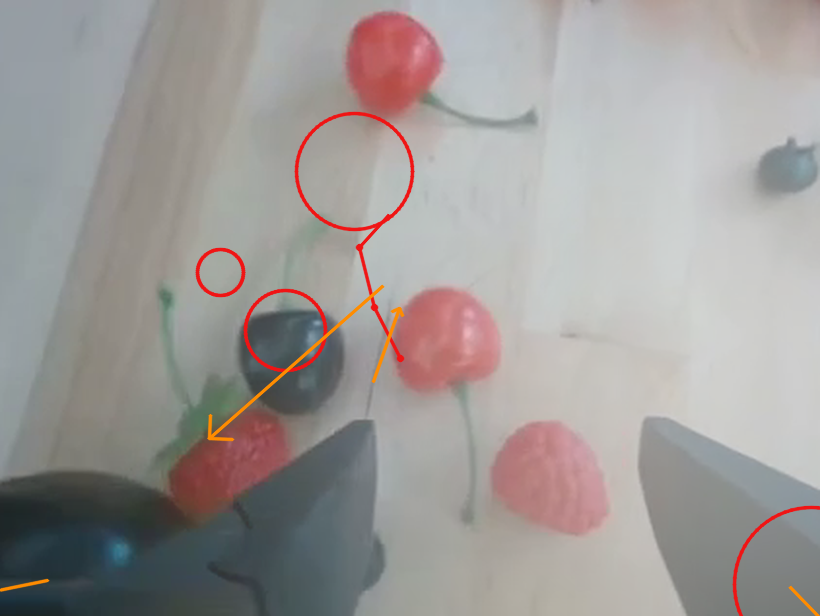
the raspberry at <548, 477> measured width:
3 centimetres
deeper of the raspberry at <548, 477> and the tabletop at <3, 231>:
the tabletop
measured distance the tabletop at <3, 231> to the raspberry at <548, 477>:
16 centimetres
